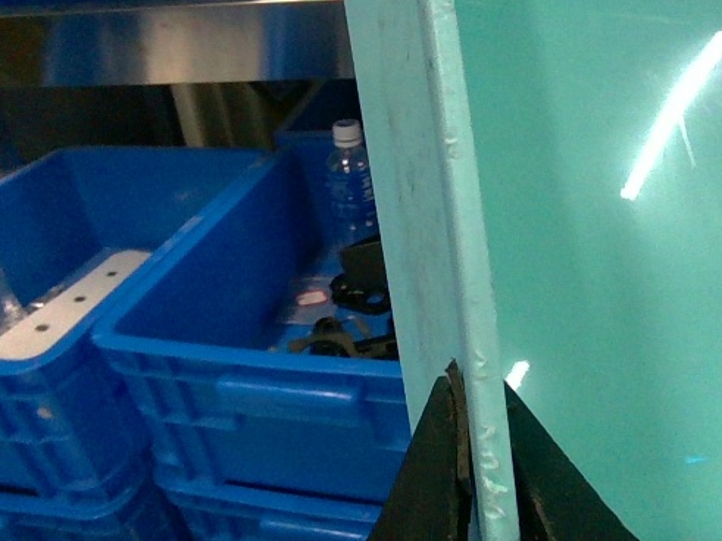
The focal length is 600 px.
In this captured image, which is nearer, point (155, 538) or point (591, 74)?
point (591, 74)

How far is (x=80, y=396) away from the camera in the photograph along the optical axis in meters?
0.475

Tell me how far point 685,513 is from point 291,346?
1.618 ft

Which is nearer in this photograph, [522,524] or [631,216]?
[522,524]

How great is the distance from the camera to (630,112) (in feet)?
0.594

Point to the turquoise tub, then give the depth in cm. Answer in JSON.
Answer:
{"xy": [669, 191], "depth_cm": 18.1}

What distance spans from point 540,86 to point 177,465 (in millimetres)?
443

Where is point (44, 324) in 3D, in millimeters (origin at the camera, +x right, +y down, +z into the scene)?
(-377, 64, 753)

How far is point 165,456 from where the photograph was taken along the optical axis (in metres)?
0.505

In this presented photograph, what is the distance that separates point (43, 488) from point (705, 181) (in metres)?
0.536

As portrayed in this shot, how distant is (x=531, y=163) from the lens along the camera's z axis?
17.8 cm

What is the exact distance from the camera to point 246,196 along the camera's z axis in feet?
2.217

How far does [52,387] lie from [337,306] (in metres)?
0.331

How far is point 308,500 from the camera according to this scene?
0.489 meters

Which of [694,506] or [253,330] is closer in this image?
[694,506]

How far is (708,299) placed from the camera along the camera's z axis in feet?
0.588

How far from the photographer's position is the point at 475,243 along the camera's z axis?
71mm

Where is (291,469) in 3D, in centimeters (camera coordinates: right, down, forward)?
(-5.4, 15.7, 47.9)
